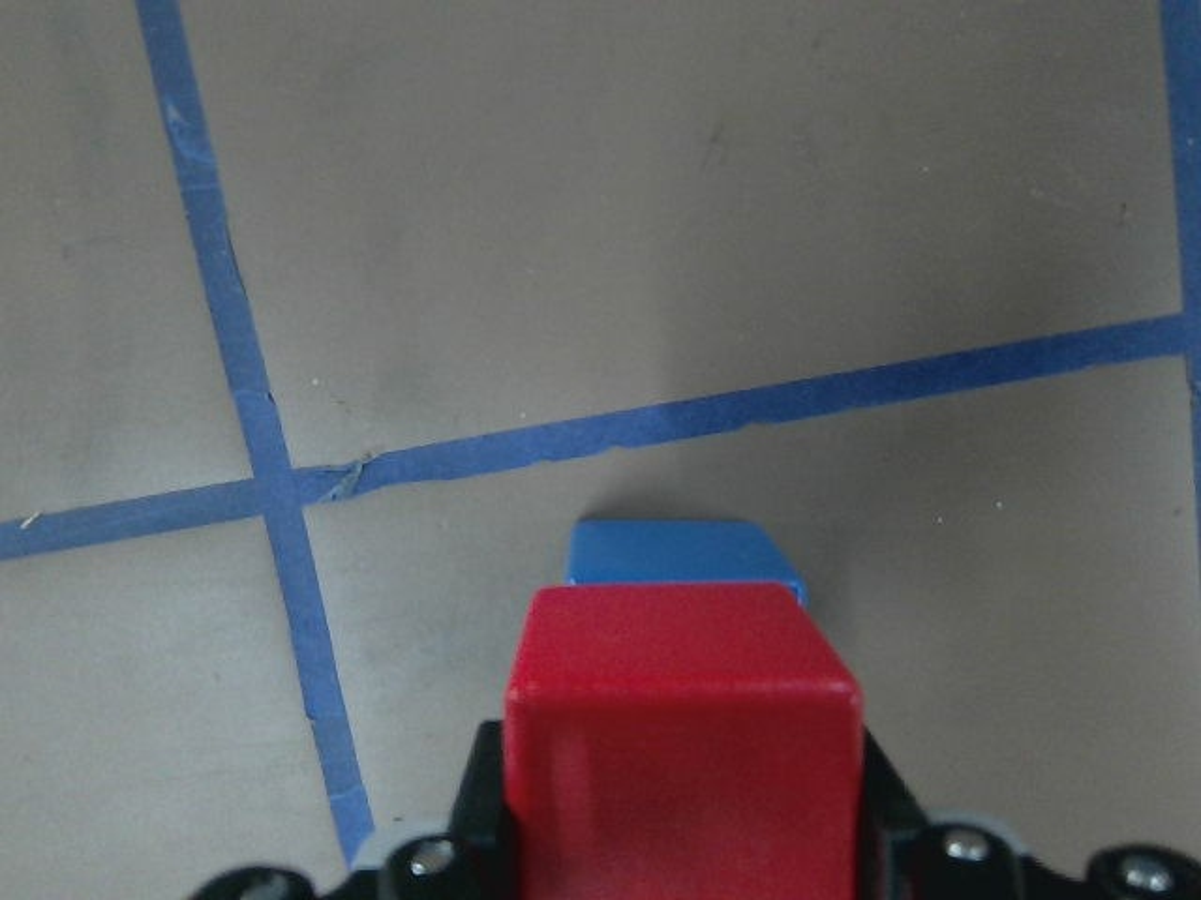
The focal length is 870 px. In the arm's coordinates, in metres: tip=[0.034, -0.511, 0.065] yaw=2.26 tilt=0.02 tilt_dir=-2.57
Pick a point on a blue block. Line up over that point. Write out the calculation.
Blue block: at (614, 552)
Where the gripper would land: (668, 763)
Gap right in the picture ≈ -0.009 m
Gap up in the picture ≈ 0.031 m
Picture right, in the arm's axes = (cos(yaw), sin(yaw)) = (cos(2.26), sin(2.26)) = (-0.636, 0.772)
Picture up, in the arm's axes = (-sin(yaw), cos(yaw)) = (-0.772, -0.636)
Move = gap right × picture right + gap up × picture up = -0.009 × (-0.636, 0.772) + 0.031 × (-0.772, -0.636) = (-0.018, -0.027) m
Goal = tip + move = (0.034, -0.511) + (-0.018, -0.027) = (0.016, -0.538) m
Length of the move = √((-0.018)² + (-0.027)²) = 0.032 m
Lined up before moving (within 0.02 m)? 0.032 ≥ 0.02, so no
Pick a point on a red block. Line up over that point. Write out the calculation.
Red block: at (685, 717)
Where the gripper would land: (668, 763)
Gap right in the picture ≈ -0.001 m
Gap up in the picture ≈ 0.025 m
Picture right, in the arm's axes = (cos(yaw), sin(yaw)) = (cos(2.26), sin(2.26)) = (-0.636, 0.772)
Picture up, in the arm's axes = (-sin(yaw), cos(yaw)) = (-0.772, -0.636)
Move = gap right × picture right + gap up × picture up = -0.001 × (-0.636, 0.772) + 0.025 × (-0.772, -0.636) = (-0.019, -0.017) m
Goal = tip + move = (0.034, -0.511) + (-0.019, -0.017) = (0.015, -0.528) m
Length of the move = √((-0.019)² + (-0.017)²) = 0.025 m
Lined up before moving (within 0.02 m)? 0.025 ≥ 0.02, so no
